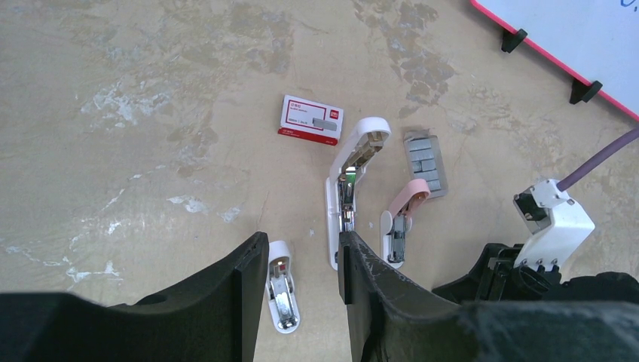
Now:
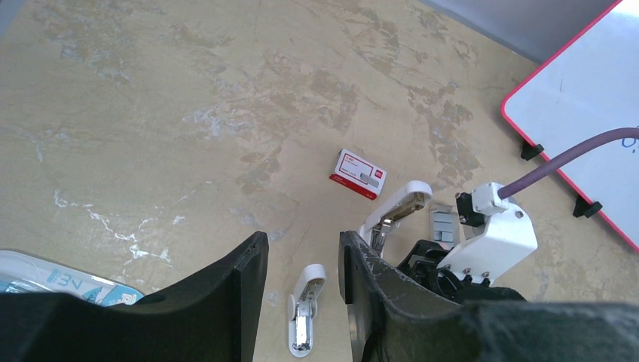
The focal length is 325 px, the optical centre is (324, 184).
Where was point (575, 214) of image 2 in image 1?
[572, 101]
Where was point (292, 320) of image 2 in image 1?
[271, 299]
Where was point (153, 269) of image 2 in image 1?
[101, 288]
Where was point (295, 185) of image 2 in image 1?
[239, 152]
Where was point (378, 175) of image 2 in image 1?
[334, 116]
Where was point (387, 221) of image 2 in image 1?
[351, 169]
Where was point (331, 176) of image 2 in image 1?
[279, 130]
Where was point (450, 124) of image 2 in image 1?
[412, 31]
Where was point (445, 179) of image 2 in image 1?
[416, 99]
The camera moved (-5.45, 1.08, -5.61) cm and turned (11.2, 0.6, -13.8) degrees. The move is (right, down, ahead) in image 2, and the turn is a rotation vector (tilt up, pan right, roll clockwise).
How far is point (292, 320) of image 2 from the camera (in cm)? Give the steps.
Match in image 1: (271, 299)
Lens distortion: small
Corrected for the turn = (271, 299) rotated by (-11.2, -0.6, 13.8) degrees = (226, 358)
Disparity in x = 226 - 292 = -66 px
Pixels from centre = 226 - 324 = -98 px
Depth = (focal length · move right - pixels from centre · move ahead) / disparity = (325 · (-5.45) - (-98) · (-5.61)) / (-66) = (-1771.25 - 549.78) / (-66) = -2321.03 / (-66) = 35.2 cm
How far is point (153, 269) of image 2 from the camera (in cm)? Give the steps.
Match in image 1: (101, 288)
Lens distortion: small
Corrected for the turn = (101, 288) rotated by (-11.2, -0.6, 13.8) degrees = (52, 300)
Disparity in x = 52 - 153 = -101 px
Pixels from centre = 52 - 324 = -272 px
Depth = (focal length · move right - pixels from centre · move ahead) / disparity = (325 · (-5.45) - (-272) · (-5.61)) / (-101) = (-1771.25 - 1525.92) / (-101) = -3297.17 / (-101) = 32.6 cm
